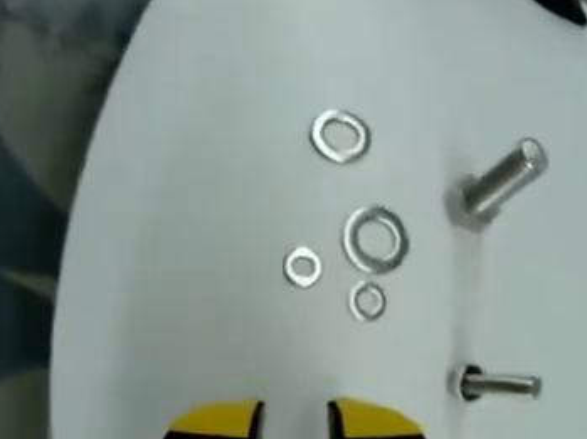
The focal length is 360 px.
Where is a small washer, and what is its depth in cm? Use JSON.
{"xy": [333, 116], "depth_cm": 20.1}
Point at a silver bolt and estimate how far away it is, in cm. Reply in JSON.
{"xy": [476, 200], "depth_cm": 16.6}
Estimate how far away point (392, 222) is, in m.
0.183
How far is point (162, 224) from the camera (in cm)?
17.8
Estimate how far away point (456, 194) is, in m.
0.189
